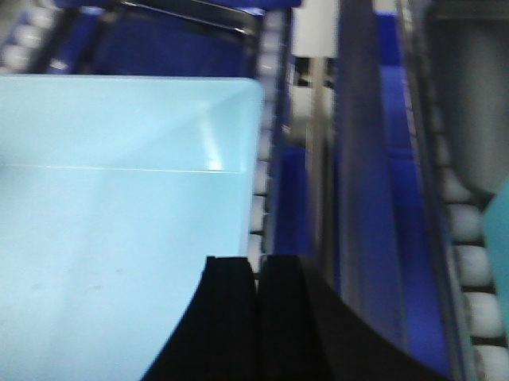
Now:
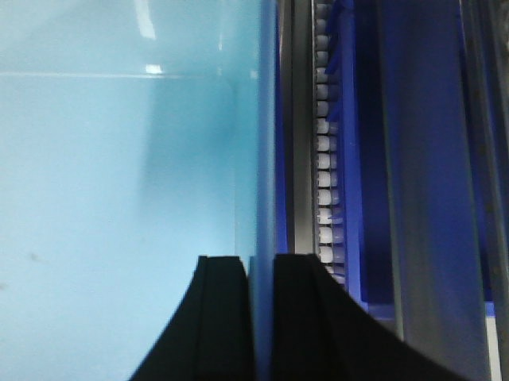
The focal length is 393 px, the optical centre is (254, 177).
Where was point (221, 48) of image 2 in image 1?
[246, 151]
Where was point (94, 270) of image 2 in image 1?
[150, 279]
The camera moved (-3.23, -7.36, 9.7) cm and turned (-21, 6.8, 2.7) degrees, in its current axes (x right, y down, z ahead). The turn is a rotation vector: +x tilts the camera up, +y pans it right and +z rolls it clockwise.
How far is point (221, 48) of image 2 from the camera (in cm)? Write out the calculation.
In image 1: (246, 151)
Lens distortion: small
Corrected for the turn = (246, 151) rotated by (21, -6.8, -2.7) degrees = (190, -4)
Disparity in y = -4 - 48 = -52 px
Pixels from centre = -4 - 177 = -181 px
Depth = (focal length * move down - pixels from centre * move ahead) / disparity = (393 * (-7.36) - (-181) * 9.7) / (-52) = (-2892.48 - (-1755.7)) / (-52) = -1136.78 / (-52) = 21.9 cm
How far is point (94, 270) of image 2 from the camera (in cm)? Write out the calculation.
In image 1: (150, 279)
Lens distortion: small
Corrected for the turn = (150, 279) rotated by (21, -6.8, -2.7) degrees = (103, 139)
Disparity in y = 139 - 270 = -131 px
Pixels from centre = 139 - 177 = -38 px
Depth = (focal length * move down - pixels from centre * move ahead) / disparity = (393 * (-7.36) - (-38) * 9.7) / (-131) = (-2892.48 - (-368.6)) / (-131) = -2523.88 / (-131) = 19.3 cm
